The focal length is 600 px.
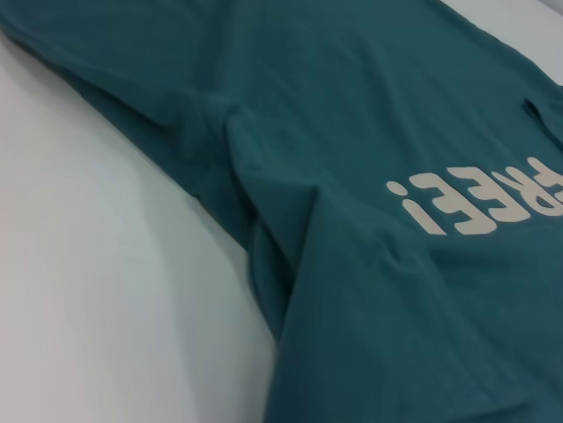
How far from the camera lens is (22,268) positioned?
0.221m

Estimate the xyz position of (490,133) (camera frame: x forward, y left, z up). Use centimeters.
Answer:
(46.5, -15.8, 5.9)

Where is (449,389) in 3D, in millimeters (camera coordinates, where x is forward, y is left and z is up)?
(237, -65, -69)

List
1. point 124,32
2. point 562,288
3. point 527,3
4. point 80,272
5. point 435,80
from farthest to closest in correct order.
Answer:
1. point 527,3
2. point 435,80
3. point 124,32
4. point 562,288
5. point 80,272

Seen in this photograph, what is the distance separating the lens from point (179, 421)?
19.7 cm

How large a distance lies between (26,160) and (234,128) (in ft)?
0.310

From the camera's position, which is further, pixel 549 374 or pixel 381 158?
pixel 381 158

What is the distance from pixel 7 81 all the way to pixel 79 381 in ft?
0.590

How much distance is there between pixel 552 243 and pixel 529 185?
0.067 m

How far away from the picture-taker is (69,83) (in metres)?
0.323

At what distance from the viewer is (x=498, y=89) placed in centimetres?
54.5

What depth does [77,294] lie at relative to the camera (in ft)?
0.726

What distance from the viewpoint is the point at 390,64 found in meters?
0.506

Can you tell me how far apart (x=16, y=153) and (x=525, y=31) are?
2.194 ft

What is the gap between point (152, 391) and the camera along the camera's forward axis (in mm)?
202

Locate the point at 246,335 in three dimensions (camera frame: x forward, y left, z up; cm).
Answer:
(23.5, 1.4, -4.8)

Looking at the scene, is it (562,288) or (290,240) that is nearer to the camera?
(290,240)

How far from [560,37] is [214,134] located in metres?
0.664

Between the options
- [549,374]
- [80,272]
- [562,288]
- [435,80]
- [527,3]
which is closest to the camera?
[80,272]

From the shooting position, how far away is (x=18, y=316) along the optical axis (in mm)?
206

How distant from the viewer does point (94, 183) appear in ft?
0.888
